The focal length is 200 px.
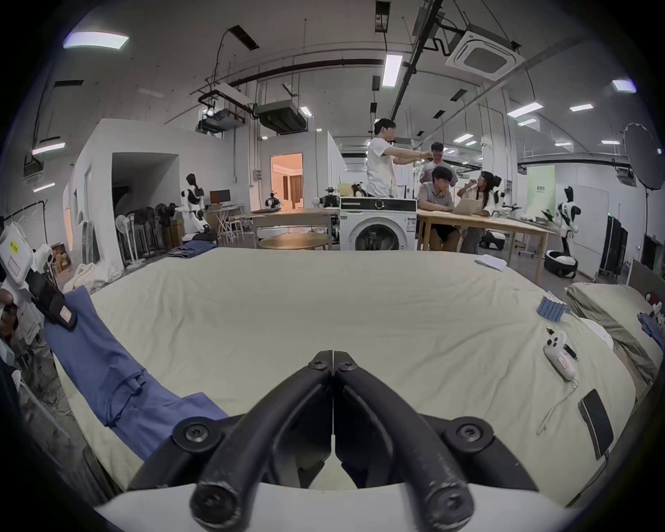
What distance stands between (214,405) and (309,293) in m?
0.39

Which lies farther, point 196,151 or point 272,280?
point 196,151

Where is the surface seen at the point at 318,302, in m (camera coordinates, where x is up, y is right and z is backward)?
(-0.095, -0.038, -0.514)

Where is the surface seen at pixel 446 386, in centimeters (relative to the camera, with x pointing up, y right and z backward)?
(-19.3, 18.4, -24.4)

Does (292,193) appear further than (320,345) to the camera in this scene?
Yes

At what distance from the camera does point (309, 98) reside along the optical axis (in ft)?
19.20

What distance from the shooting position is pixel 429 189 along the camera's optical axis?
1.97 m

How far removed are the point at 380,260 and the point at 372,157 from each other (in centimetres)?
151.3

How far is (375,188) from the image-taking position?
6.272 feet

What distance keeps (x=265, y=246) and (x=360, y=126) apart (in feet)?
27.84

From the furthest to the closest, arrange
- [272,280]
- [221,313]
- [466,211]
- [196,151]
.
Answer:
1. [196,151]
2. [466,211]
3. [272,280]
4. [221,313]

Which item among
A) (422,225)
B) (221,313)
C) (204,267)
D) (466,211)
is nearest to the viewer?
(221,313)

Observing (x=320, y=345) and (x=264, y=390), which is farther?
(x=320, y=345)

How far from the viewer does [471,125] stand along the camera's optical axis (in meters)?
4.63

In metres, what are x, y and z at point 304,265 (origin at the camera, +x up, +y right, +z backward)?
(0.001, -0.113, -0.799)

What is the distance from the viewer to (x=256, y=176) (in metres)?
5.76

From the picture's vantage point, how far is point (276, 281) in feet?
2.12

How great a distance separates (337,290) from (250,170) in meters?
6.29

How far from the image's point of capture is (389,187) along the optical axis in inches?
66.04

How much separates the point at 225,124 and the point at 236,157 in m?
1.14

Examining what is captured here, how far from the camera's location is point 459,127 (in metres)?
5.36

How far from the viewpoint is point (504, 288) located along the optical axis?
0.53 metres

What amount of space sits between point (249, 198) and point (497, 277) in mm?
6315
